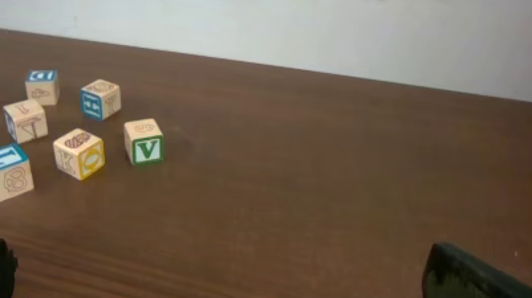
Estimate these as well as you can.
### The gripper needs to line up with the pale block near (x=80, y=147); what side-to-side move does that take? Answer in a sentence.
To be in line with the pale block near (x=80, y=147), the fingertips should slide 11.9 cm to the left.

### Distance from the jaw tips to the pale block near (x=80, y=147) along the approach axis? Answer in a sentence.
To be level with the pale block near (x=80, y=147), the gripper must still advance 24.9 cm.

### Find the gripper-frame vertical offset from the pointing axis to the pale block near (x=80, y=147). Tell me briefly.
Go 11.7 cm down.

